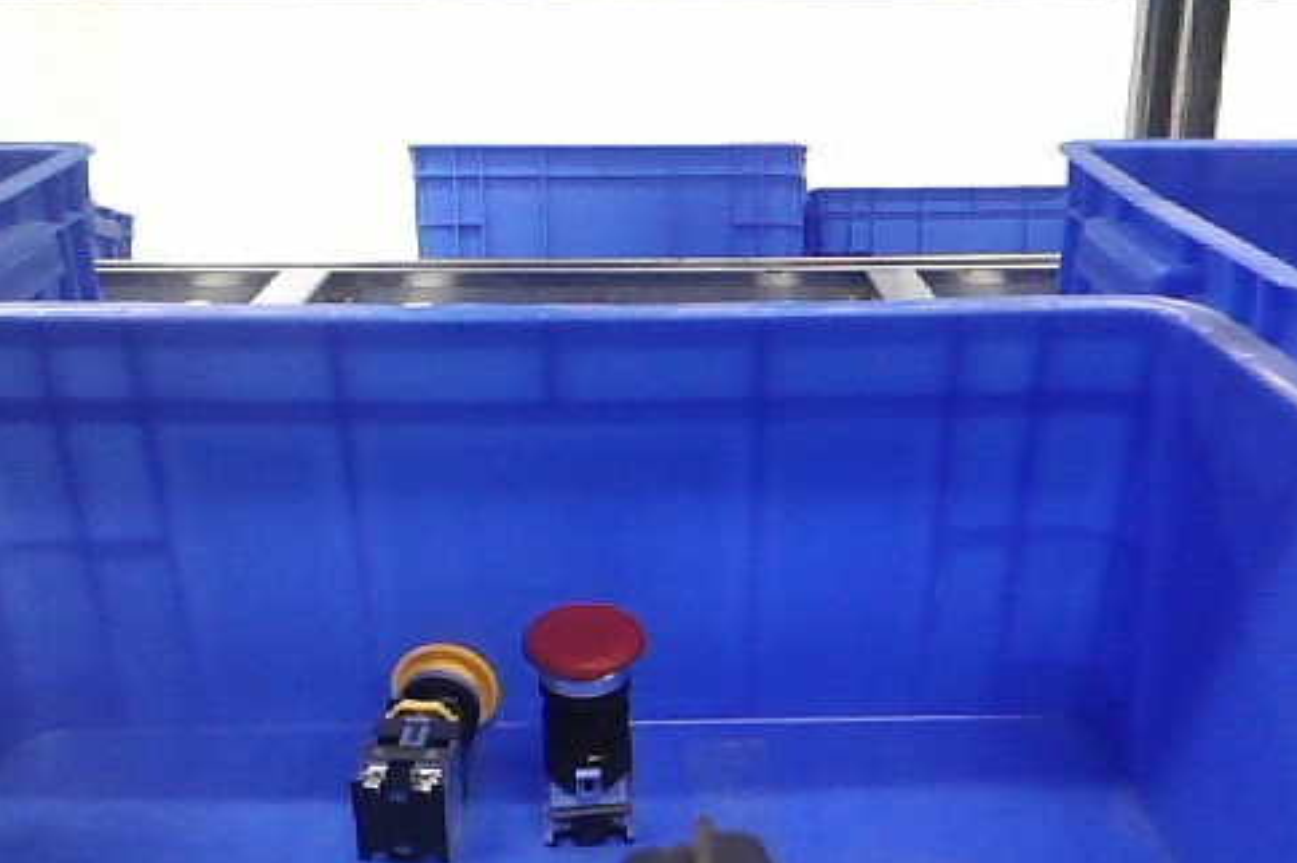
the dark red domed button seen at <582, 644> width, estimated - 3.7 cm.
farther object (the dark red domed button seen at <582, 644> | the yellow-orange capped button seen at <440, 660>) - The yellow-orange capped button.
